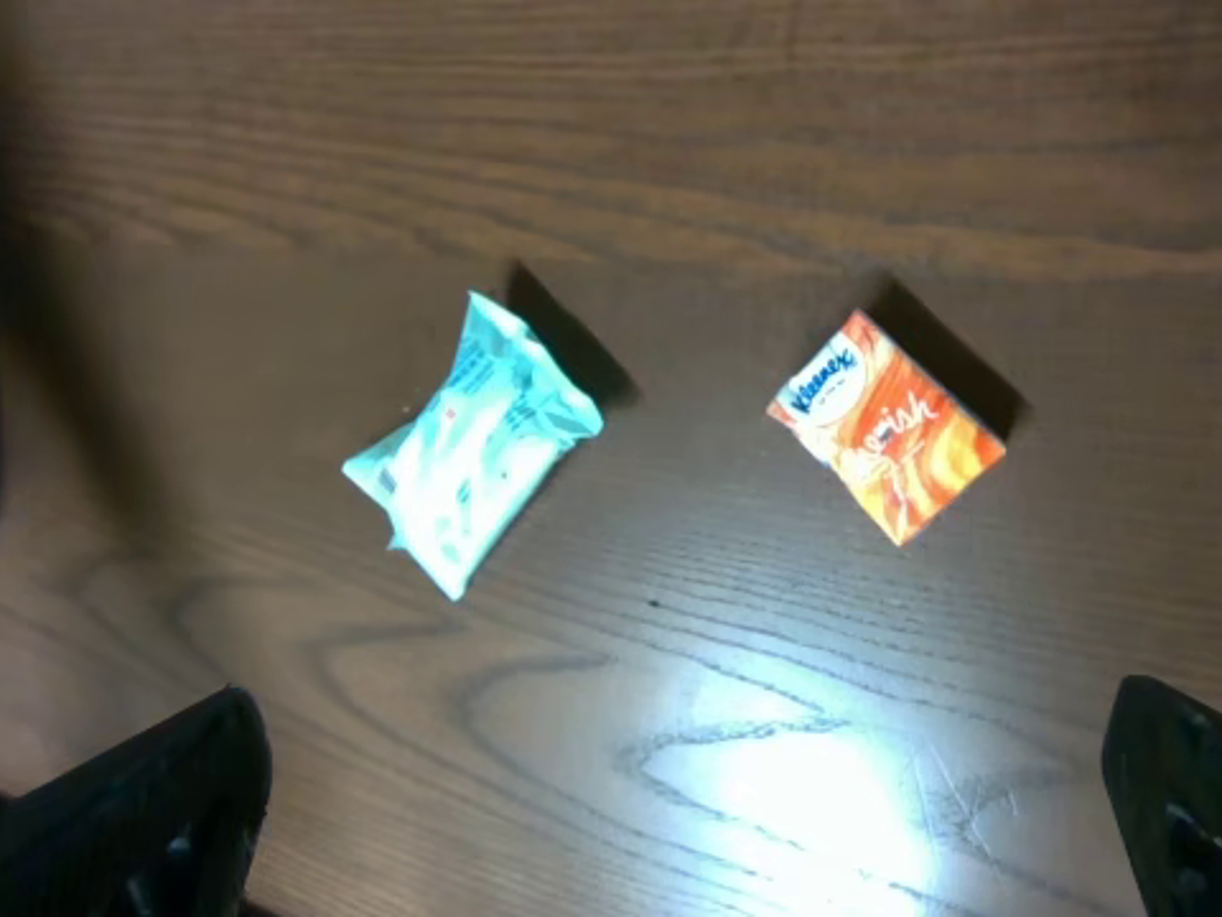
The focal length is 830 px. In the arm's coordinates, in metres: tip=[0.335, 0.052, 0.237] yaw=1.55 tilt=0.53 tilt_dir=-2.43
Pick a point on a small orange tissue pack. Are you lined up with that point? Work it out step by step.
Small orange tissue pack: pixel (879, 421)
Where the gripper would land: (896, 527)
Error right in the picture ≈ -0.006 m
Error up in the picture ≈ 0.038 m
Picture right, in the arm's axes = (cos(yaw), sin(yaw)) = (cos(1.55), sin(1.55)) = (0.021, 1.000)
Picture up, in the arm's axes = (-sin(yaw), cos(yaw)) = (-1.000, 0.021)
Move = error right · picture right + error up · picture up = -0.006 · (0.021, 1.000) + 0.038 · (-1.000, 0.021) = (-0.038, -0.005) m
Goal = tip + move = (0.335, 0.052) + (-0.038, -0.005) = (0.297, 0.047) m
Length of the move = √((-0.038)² + (-0.005)²) = 0.038 m
Lined up (within 0.02 m)? 0.038 ≥ 0.02, so no
